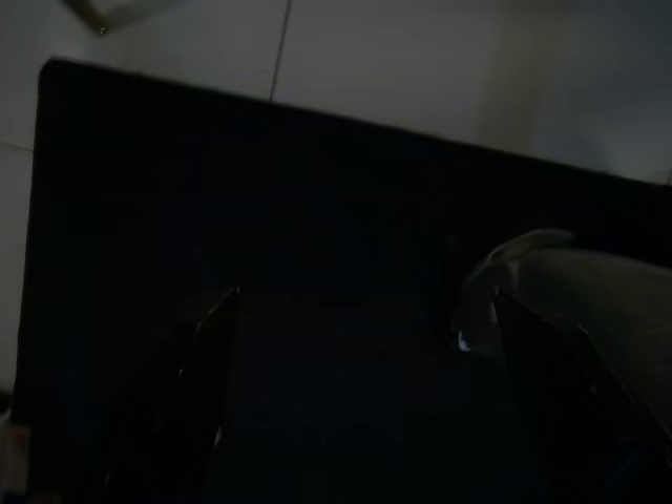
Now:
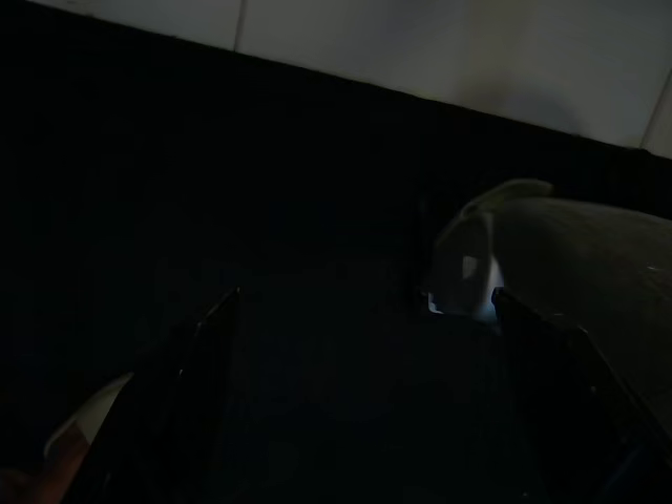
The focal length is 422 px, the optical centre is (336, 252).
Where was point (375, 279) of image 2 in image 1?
[404, 316]
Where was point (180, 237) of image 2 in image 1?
[217, 276]
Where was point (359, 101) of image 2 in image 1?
[387, 145]
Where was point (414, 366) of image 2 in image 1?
[444, 402]
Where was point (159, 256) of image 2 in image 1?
[197, 293]
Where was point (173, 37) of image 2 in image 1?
[213, 90]
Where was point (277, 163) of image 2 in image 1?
[309, 205]
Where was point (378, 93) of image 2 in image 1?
[405, 138]
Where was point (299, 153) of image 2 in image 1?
[330, 195]
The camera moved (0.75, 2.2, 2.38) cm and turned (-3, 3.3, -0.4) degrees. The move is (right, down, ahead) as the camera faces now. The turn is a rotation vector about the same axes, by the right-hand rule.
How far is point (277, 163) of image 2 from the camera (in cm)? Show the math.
In image 1: (309, 205)
Lens distortion: small
With the camera's turn undone = (309, 205) rotated by (3, -3.3, 0.4) degrees = (285, 182)
Shift in y = 182 − 163 = 19 px
Pixels from centre = 182 − 252 = -70 px
Depth = (focal length × move down − pixels from centre × move ahead) / shift = (422 × 2.2 − (-70) × 2.38) / 19 = (928.4 − (-166.6)) / 19 = 1095 / 19 = 57.6 cm
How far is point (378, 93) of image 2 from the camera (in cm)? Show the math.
In image 1: (405, 138)
Lens distortion: small
With the camera's turn undone = (405, 138) rotated by (3, -3.3, 0.4) degrees = (382, 115)
Shift in y = 115 − 93 = 22 px
Pixels from centre = 115 − 252 = -137 px
Depth = (focal length × move down − pixels from centre × move ahead) / shift = (422 × 2.2 − (-137) × 2.38) / 22 = (928.4 − (-326.06)) / 22 = 1254.46 / 22 = 57.0 cm
